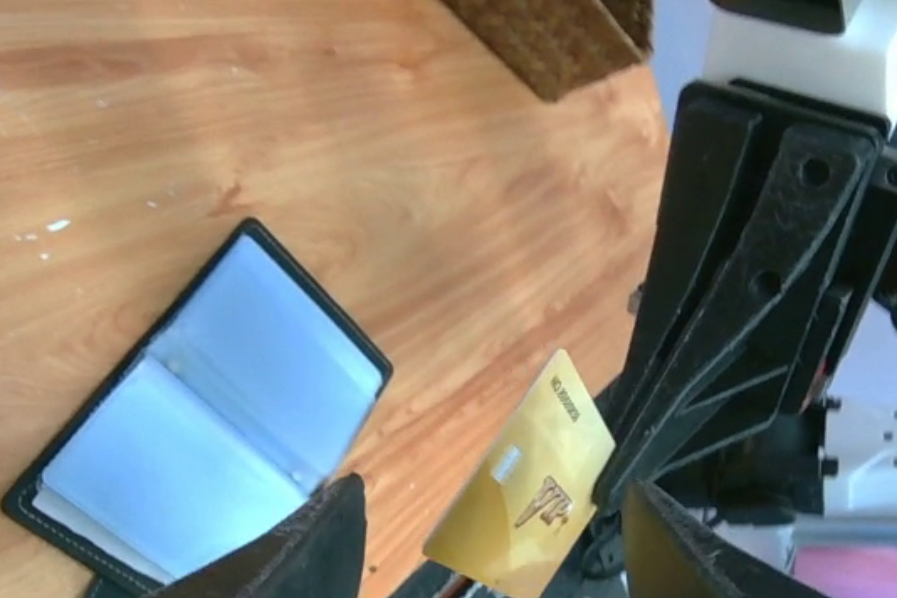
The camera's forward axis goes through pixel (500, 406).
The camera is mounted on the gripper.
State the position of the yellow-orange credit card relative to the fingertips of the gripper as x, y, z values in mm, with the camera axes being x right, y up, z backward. (4, -13, -31)
